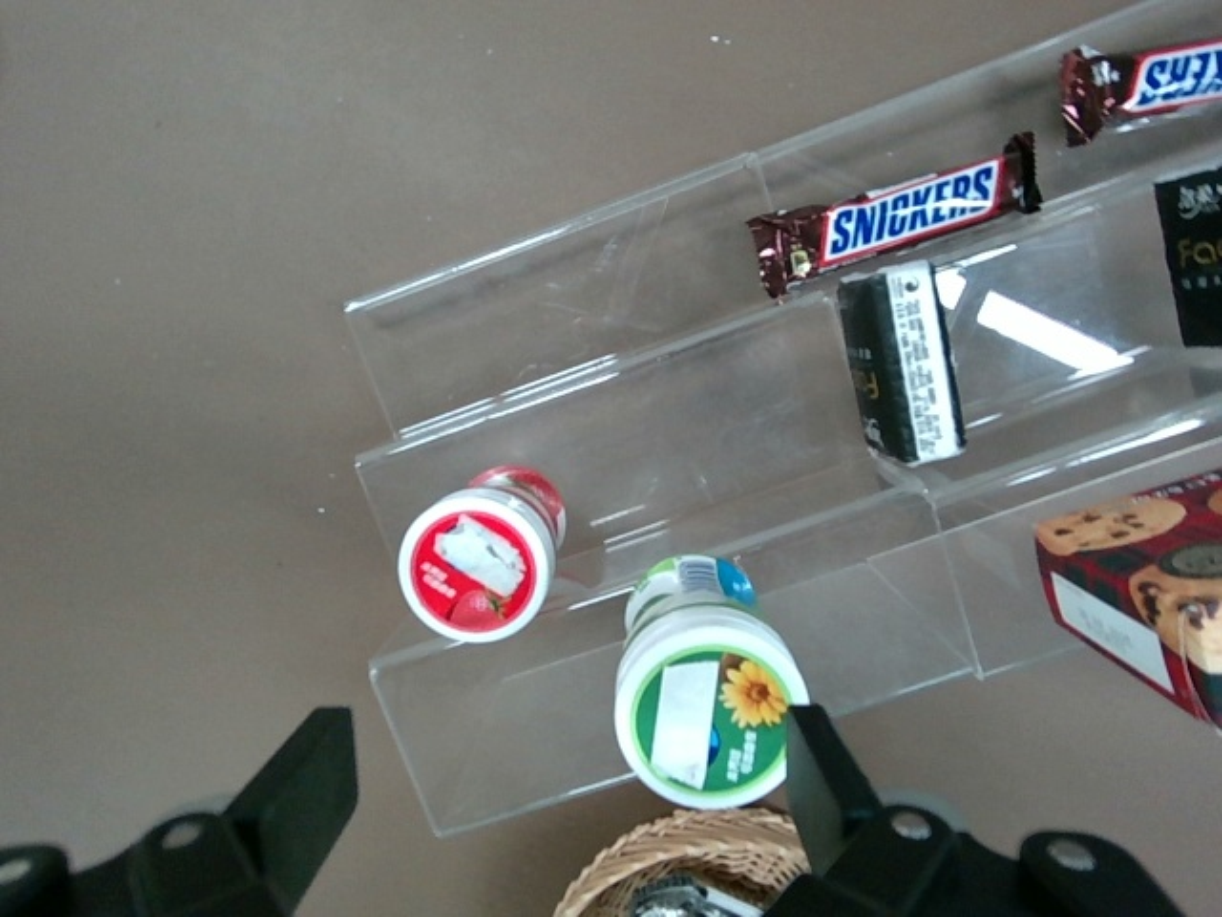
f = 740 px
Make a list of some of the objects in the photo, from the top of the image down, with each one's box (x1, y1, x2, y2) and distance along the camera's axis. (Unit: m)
- clear acrylic display stand: [348, 0, 1222, 835], 0.418 m
- brown candy bar: [1062, 40, 1222, 147], 0.348 m
- brown candy bar: [747, 132, 1043, 298], 0.371 m
- small black box: [838, 262, 964, 464], 0.274 m
- white jar with red lid: [397, 466, 567, 642], 0.262 m
- red cookie box: [1035, 470, 1222, 726], 0.218 m
- white jar with green lid: [615, 556, 810, 808], 0.202 m
- wicker basket: [554, 808, 808, 917], 0.448 m

